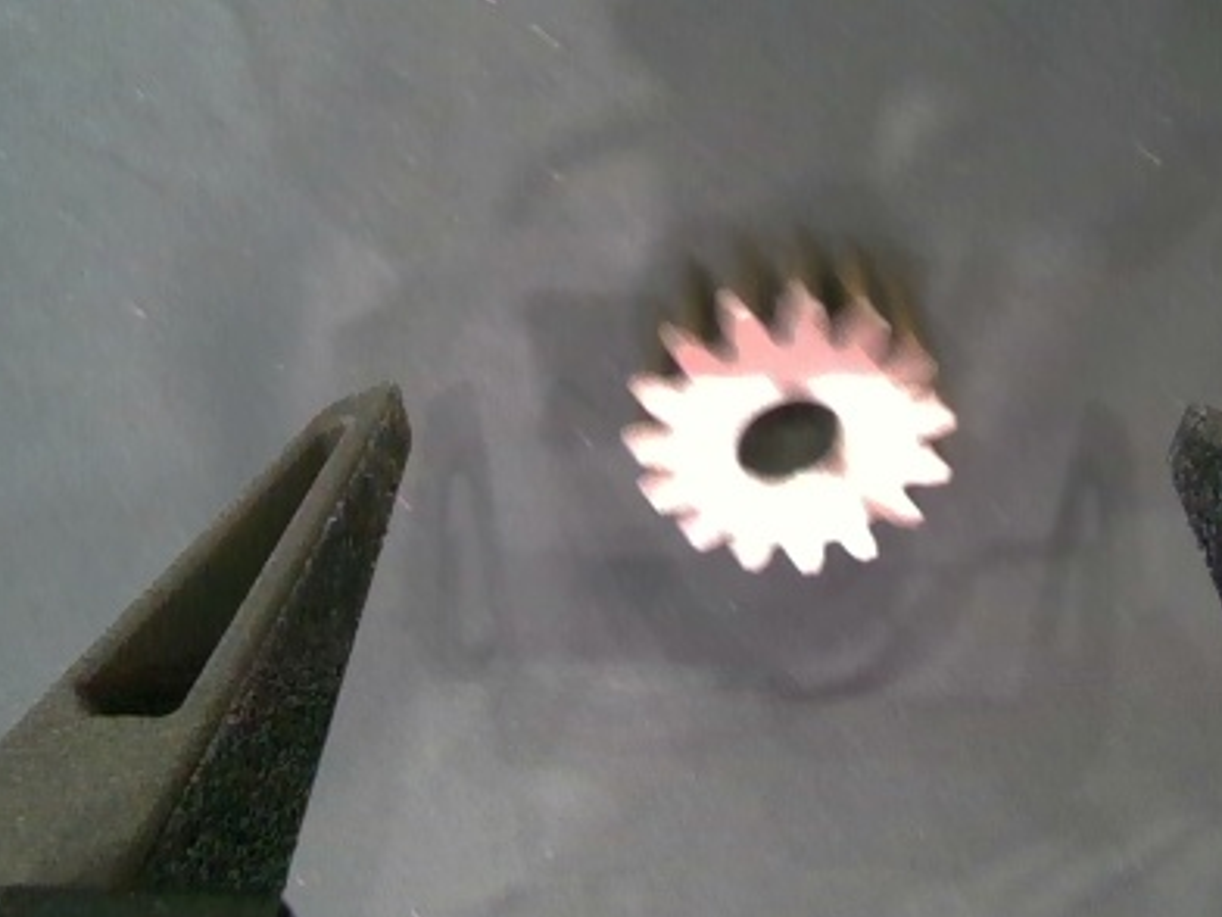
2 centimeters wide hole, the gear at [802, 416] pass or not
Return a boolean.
False

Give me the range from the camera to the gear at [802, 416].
0.133 meters.

